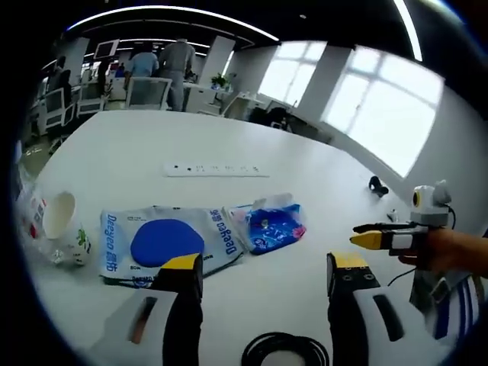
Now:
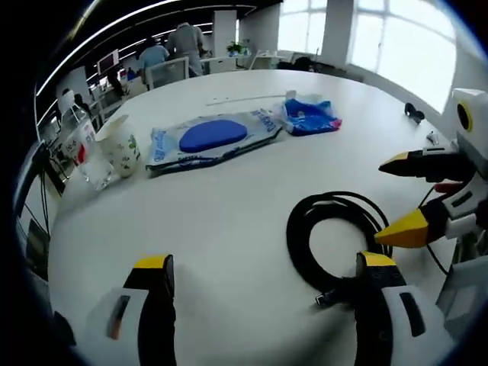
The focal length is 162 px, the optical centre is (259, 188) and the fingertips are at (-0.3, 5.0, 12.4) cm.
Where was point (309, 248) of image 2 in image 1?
out of view
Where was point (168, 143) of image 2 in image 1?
[119, 241]
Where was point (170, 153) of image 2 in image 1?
[122, 262]
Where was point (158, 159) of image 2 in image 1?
[110, 268]
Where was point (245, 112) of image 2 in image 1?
[204, 210]
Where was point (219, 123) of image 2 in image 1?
[175, 225]
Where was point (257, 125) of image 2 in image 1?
[216, 239]
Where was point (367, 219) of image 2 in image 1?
[317, 354]
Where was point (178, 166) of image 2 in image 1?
[133, 284]
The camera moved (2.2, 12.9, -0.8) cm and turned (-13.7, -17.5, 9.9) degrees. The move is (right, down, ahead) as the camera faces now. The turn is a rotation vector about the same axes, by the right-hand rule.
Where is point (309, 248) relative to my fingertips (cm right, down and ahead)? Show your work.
Match in image 1: out of view, so can't triangulate
Depth ≈ 13.5 cm
Right of the camera ≈ 4.5 cm
Down from the camera ≈ 5.4 cm
Offset = (right, down, depth) − fingertips = (4.5, 5.4, 13.5) − (-0.3, 5.0, 12.4) = (4.8, 0.4, 1.1) cm
Between the fingers? maybe
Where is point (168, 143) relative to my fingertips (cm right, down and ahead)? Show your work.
Match in image 1: (119, 241)
Lens distortion: too large to triangulate
Depth ≈ 22.4 cm
Right of the camera ≈ -14.8 cm
Down from the camera ≈ -7.3 cm
Offset = (right, down, depth) − fingertips = (-14.8, -7.3, 22.4) − (-0.3, 5.0, 12.4) = (-14.5, -12.3, 10.0) cm
Between the fingers? no
